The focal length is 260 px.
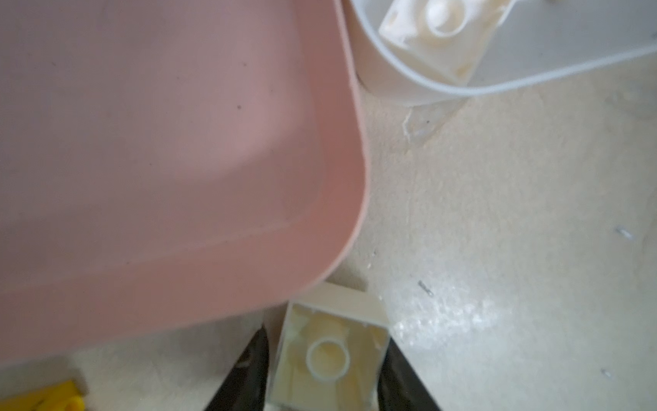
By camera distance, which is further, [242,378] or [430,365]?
[430,365]

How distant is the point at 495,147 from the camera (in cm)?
9.7

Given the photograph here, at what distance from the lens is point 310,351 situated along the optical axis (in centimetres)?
8.0

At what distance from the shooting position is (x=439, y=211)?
9.9 centimetres

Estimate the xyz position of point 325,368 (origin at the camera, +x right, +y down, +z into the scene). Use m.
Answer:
(-0.001, 0.046, 0.082)

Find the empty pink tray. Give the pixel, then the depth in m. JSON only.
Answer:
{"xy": [166, 129], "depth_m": 0.090}

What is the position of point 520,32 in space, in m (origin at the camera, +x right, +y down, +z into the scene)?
(0.067, -0.057, 0.090)

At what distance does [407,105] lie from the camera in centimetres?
9.1

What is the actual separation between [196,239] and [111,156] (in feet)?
0.135

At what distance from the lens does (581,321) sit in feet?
0.348

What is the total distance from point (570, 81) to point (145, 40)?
153 mm

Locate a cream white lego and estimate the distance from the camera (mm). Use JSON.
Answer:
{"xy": [327, 359], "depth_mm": 81}

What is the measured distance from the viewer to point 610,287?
10.5 cm

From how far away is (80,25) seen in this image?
0.084 meters

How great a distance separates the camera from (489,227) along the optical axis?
10.1cm

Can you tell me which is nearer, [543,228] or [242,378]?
[242,378]
